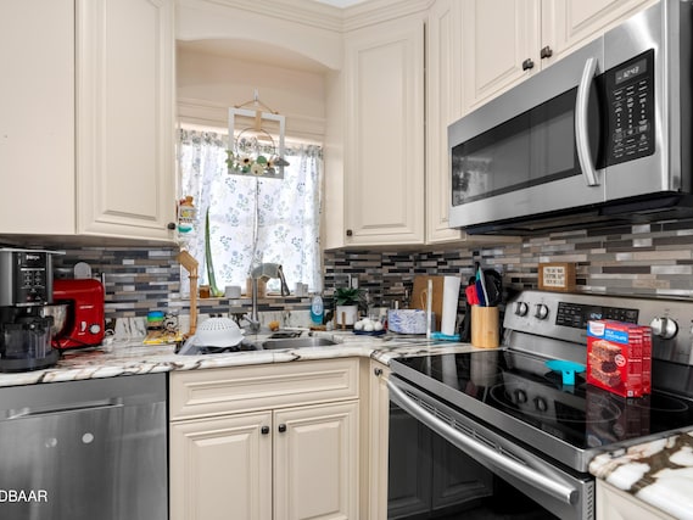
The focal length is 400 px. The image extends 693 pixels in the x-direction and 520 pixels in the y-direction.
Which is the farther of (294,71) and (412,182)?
(294,71)

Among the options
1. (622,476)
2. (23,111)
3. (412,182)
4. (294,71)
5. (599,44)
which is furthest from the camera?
(294,71)

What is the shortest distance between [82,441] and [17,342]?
383 mm

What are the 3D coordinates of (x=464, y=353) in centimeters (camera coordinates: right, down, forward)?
(45, 36, 154)

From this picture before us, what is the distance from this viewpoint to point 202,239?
2164mm

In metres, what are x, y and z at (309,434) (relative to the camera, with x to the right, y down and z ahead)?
(-0.15, 0.70, 1.61)

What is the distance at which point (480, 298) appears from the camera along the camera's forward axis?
1.68m

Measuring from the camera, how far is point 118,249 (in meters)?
1.93

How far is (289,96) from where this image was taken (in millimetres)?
2316

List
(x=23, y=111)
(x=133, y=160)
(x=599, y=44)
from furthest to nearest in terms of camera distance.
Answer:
(x=133, y=160) > (x=23, y=111) > (x=599, y=44)

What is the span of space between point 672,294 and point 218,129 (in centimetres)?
210

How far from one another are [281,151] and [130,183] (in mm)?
795

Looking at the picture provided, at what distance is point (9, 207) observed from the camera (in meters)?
1.33

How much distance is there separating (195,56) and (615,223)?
208 cm

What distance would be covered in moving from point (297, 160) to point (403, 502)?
1.80 m

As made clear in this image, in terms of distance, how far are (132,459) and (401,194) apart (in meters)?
1.51

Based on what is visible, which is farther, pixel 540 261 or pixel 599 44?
pixel 540 261

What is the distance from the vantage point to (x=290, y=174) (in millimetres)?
2367

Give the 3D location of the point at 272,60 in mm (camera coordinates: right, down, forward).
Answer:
(-407, -1089, 2197)

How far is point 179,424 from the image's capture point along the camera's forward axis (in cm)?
143

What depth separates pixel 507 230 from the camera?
1592mm

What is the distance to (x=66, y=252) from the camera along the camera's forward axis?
182 cm

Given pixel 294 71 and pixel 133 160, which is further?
pixel 294 71
